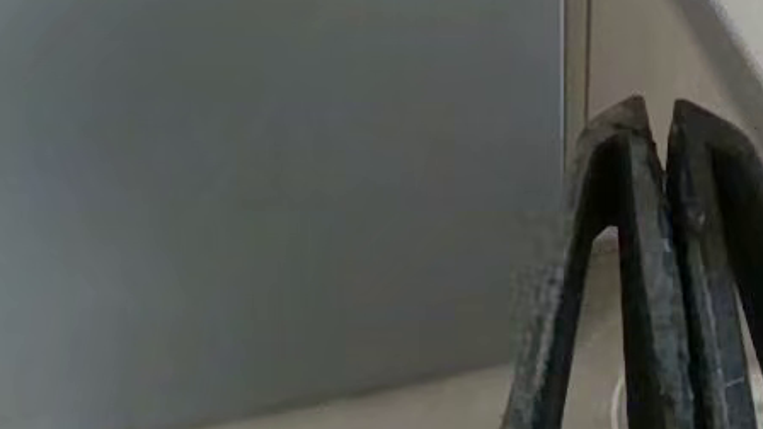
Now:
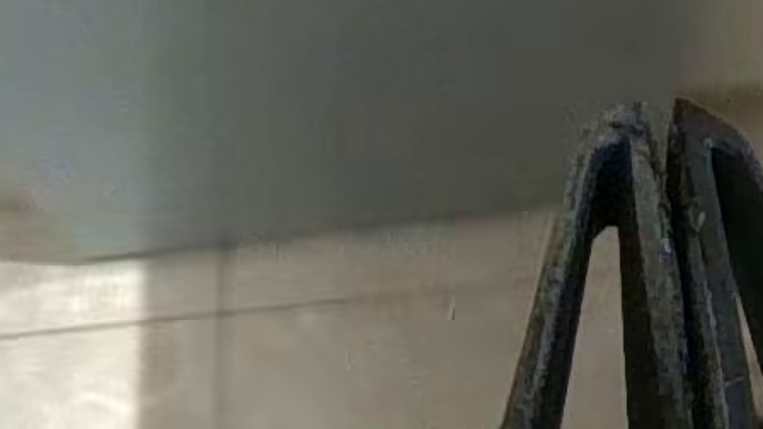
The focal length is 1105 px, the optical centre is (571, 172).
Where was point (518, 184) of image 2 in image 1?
[426, 347]
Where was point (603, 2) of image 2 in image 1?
[486, 133]
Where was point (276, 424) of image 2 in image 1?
out of view
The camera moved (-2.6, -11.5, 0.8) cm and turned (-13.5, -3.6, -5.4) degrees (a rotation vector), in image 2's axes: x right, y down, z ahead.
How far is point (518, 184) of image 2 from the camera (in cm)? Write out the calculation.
Match in image 1: (426, 347)
Lens distortion: small
Corrected for the turn = (426, 347) rotated by (13.5, 3.6, 5.4) degrees = (494, 74)
Parallax in y = 74 - 184 = -110 px
Pixels from centre = 74 - 172 = -98 px
Depth = (focal length · move down - pixels from centre · move ahead) / parallax = (1105 · (-11.5) - (-98) · 0.8) / (-110) = (-12707.5 - (-78.4)) / (-110) = -12629.1 / (-110) = 114.8 cm
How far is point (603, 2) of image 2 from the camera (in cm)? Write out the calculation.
Match in image 1: (486, 133)
Lens distortion: small
Corrected for the turn = (486, 133) rotated by (13.5, 3.6, 5.4) degrees = (571, -139)
Parallax in y = -139 - 2 = -141 px
Pixels from centre = -139 - 172 = -311 px
Depth = (focal length · move down - pixels from centre · move ahead) / parallax = (1105 · (-11.5) - (-311) · 0.8) / (-141) = (-12707.5 - (-248.8)) / (-141) = -12458.7 / (-141) = 88.4 cm
